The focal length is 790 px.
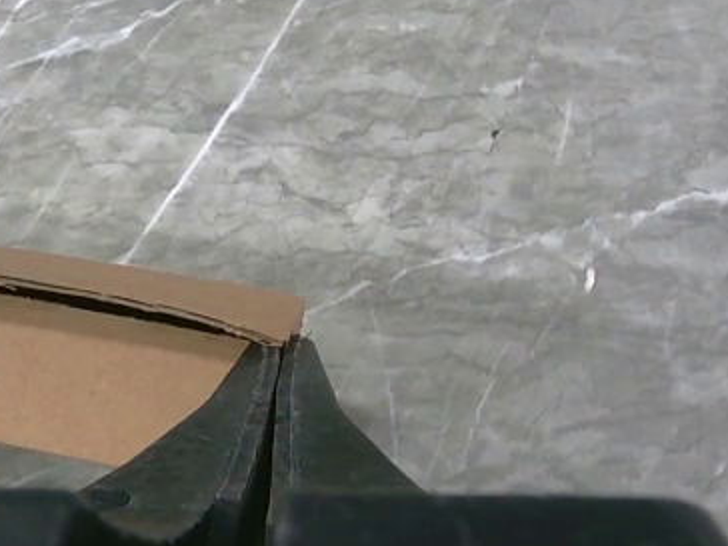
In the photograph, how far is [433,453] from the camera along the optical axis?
283 mm

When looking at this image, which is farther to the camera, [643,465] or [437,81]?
[437,81]

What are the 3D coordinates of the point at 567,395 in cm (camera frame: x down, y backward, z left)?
(4.4, -29.0, -7.3)

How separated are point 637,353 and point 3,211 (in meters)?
0.248

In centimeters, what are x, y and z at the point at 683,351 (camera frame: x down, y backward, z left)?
(2.8, -29.6, -11.6)

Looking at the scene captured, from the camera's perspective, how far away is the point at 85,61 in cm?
31.9

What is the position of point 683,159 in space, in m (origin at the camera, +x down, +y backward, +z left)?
(-0.045, -0.316, -0.125)

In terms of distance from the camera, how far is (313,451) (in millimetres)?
90

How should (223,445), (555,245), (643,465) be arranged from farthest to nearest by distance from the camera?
1. (555,245)
2. (643,465)
3. (223,445)

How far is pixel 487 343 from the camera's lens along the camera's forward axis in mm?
294

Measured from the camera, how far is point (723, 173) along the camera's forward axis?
12.43 inches

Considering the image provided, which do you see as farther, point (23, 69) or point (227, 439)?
point (23, 69)

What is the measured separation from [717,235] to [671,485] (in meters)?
0.096

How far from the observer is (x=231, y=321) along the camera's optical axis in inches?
6.05

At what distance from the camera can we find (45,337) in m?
0.159

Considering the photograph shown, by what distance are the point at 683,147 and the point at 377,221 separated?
125 millimetres

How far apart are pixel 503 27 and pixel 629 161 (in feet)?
0.248

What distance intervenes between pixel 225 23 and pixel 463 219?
130mm

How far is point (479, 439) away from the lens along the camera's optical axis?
284mm

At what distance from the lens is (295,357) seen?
13.2cm

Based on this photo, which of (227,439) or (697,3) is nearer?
(227,439)

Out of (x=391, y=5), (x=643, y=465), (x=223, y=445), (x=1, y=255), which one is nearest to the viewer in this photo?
(x=223, y=445)

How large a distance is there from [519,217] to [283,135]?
9.8cm
